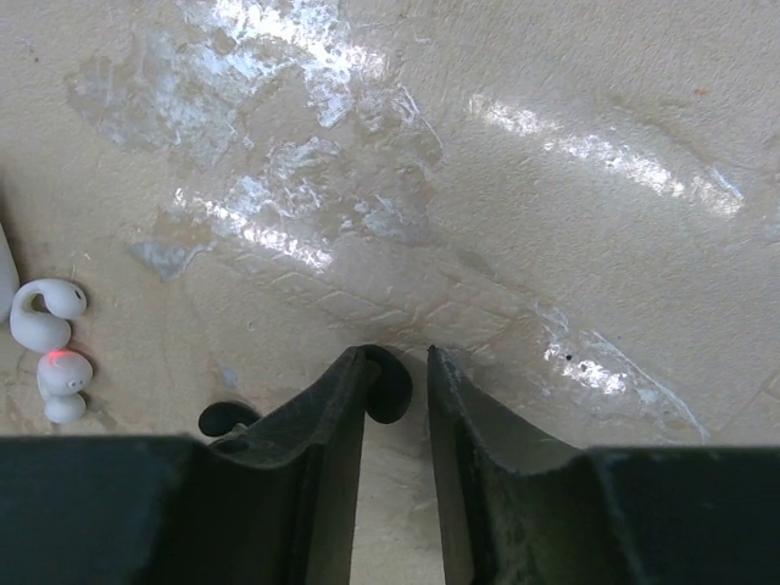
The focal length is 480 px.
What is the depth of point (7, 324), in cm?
18.4
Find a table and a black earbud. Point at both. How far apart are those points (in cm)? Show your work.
Table: pixel (573, 280), depth ≈ 14.2 cm
Black earbud: pixel (390, 390), depth ≈ 15.7 cm
Difference in the image plane ≈ 6.5 cm
Depth difference = 15.7 - 14.2 = 1.5 cm
Total distance = √(difference in the image plane² + depth difference²) = √(6.5² + 1.5²) = 6.7 cm
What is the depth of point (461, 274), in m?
0.148
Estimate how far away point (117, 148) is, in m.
0.158
